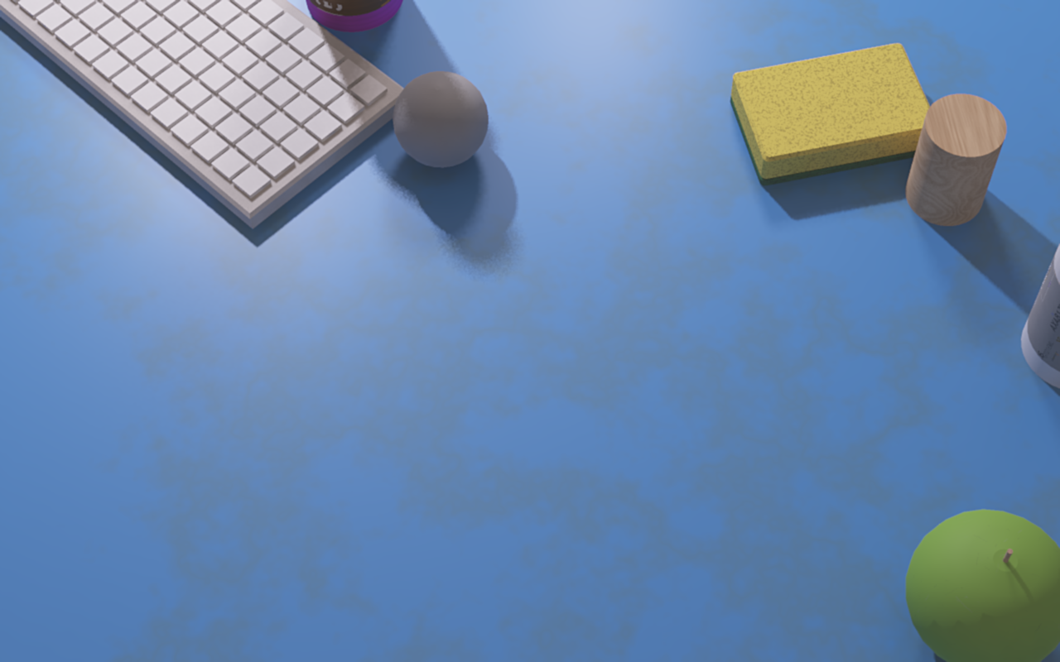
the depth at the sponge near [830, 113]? ~99.5cm.
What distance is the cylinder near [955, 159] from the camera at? ~93.1cm.
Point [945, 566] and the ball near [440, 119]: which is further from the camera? The ball near [440, 119].
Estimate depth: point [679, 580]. ~86.7cm.
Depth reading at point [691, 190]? ~100.0cm.
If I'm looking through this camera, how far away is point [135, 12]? ~106.4cm.
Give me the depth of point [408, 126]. ~97.6cm.
